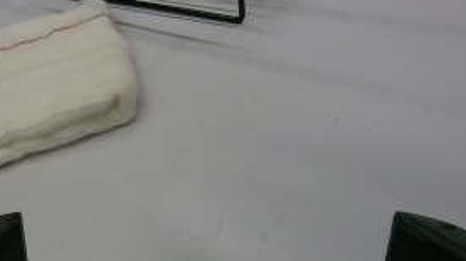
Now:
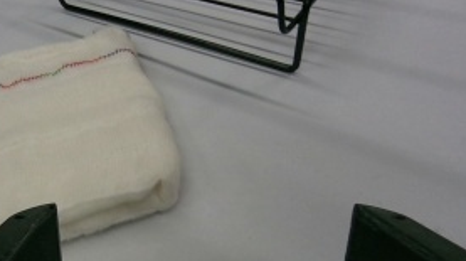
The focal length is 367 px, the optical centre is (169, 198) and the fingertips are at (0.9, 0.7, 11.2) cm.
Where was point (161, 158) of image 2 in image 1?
[119, 79]
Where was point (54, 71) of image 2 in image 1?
[46, 35]
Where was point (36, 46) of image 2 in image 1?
[33, 18]
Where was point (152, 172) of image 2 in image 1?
[111, 88]
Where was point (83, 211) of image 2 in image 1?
[58, 121]
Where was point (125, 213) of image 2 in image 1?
[93, 125]
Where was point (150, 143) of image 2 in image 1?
[113, 71]
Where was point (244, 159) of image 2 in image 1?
[193, 85]
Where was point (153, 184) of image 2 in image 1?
[112, 97]
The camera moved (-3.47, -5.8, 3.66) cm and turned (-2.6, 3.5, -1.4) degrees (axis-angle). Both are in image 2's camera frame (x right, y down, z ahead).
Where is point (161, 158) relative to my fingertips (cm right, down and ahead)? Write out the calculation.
In image 1: (119, 79)
Lens distortion: small
Corrected for the turn = (119, 79) rotated by (2.6, -3.5, 1.4) degrees = (98, 57)
Parallax in y = 57 - 158 = -101 px
Pixels from centre = 57 - 198 = -141 px
Depth = (focal length × move down - pixels from centre × move ahead) / parallax = (367 × (-5.8) - (-141) × 3.66) / (-101) = (-2128.6 - (-516.06)) / (-101) = -1612.54 / (-101) = 16.0 cm
Right of the camera = (x - centre x) × depth / focal length = (161 - 169) × 16.0 / 367 = -0.3 cm
Down from the camera = (y - centre y) × depth / focal length = (158 - 198) × 16.0 / 367 = -1.7 cm
From the fingertips = (right, down, depth) - fingertips = (-0.3, -1.7, 16.0) - (0.9, 0.7, 11.2) = (-1.2, -2.4, 4.8) cm
Between the fingers? no
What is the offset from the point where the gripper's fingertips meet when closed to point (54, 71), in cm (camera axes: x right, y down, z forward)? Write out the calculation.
In image 1: (46, 35)
Lens distortion: small
Corrected for the turn = (46, 35) rotated by (2.6, -3.5, 1.4) degrees = (22, 7)
Parallax in y = 7 - 71 = -64 px
Pixels from centre = 7 - 198 = -191 px
Depth = (focal length × move down - pixels from centre × move ahead) / parallax = (367 × (-5.8) - (-191) × 3.66) / (-64) = (-2128.6 - (-699.06)) / (-64) = -1429.54 / (-64) = 22.3 cm
Right of the camera = (x - centre x) × depth / focal length = (54 - 169) × 22.3 / 367 = -7.0 cm
Down from the camera = (y - centre y) × depth / focal length = (71 - 198) × 22.3 / 367 = -7.7 cm
From the fingertips = (right, down, depth) - fingertips = (-7.0, -7.7, 22.3) - (0.9, 0.7, 11.2) = (-7.9, -8.4, 11.1) cm
Between the fingers? no
